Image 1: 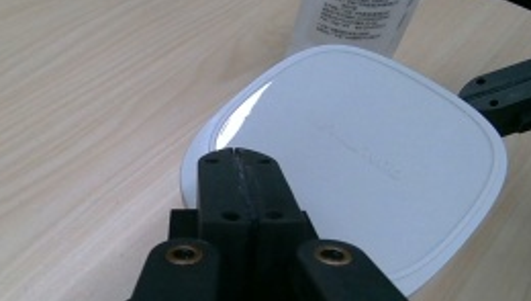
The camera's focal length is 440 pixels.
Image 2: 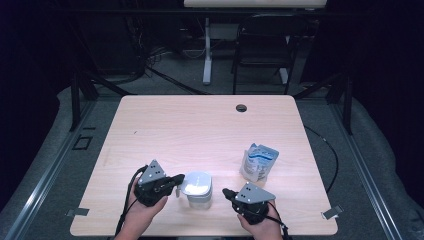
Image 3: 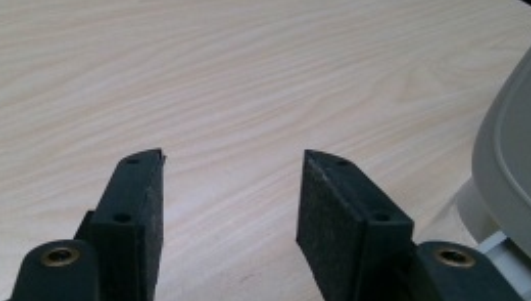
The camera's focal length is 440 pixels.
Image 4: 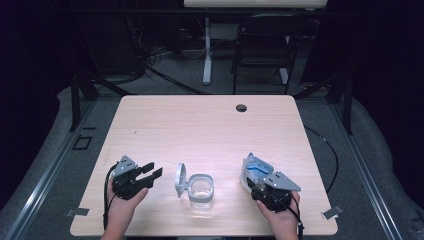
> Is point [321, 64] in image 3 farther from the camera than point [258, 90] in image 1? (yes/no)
yes
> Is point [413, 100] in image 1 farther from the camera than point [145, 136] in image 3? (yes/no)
no
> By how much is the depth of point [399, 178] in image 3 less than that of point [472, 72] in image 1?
10.0cm
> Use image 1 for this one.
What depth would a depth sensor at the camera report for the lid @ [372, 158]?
11.7cm
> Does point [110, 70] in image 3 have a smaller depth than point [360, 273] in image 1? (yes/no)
no
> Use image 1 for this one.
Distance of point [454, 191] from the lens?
11.1cm
